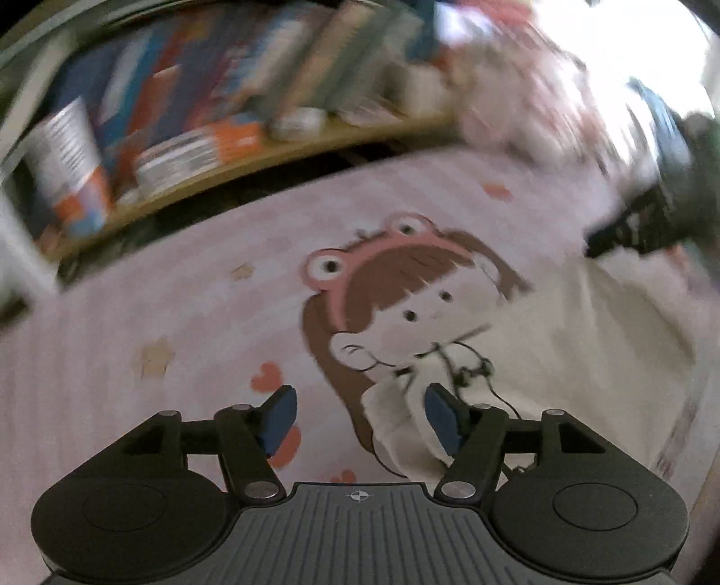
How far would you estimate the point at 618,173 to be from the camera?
400mm

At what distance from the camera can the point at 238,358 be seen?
238 millimetres

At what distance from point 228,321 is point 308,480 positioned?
13.9 centimetres

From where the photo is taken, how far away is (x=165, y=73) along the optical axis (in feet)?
0.84

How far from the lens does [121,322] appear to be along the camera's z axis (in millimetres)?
253

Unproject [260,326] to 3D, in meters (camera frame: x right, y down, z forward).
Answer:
(-0.078, 0.013, 0.255)

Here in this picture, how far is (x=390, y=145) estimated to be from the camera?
1.408 ft

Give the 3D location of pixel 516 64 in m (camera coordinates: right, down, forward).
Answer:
(0.226, -0.358, 0.352)

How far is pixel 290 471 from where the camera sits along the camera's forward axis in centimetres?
19.2

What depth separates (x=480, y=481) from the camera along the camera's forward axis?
6.1cm

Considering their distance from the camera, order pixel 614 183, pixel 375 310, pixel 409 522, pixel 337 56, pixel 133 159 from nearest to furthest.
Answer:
pixel 409 522 → pixel 375 310 → pixel 133 159 → pixel 337 56 → pixel 614 183

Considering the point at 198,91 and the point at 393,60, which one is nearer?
the point at 198,91

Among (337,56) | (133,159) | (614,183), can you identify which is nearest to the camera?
(133,159)

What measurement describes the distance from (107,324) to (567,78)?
0.69 meters

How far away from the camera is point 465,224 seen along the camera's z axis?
0.33m

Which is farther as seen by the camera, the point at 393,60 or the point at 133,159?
the point at 393,60

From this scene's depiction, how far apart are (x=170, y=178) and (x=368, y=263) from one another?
242 mm

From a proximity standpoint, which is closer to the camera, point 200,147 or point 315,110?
point 200,147

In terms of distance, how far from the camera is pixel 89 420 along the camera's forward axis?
197mm

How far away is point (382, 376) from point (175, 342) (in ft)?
0.55

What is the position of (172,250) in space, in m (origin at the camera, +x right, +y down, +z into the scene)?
(-0.195, -0.061, 0.306)

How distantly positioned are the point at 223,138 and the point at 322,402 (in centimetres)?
29.7
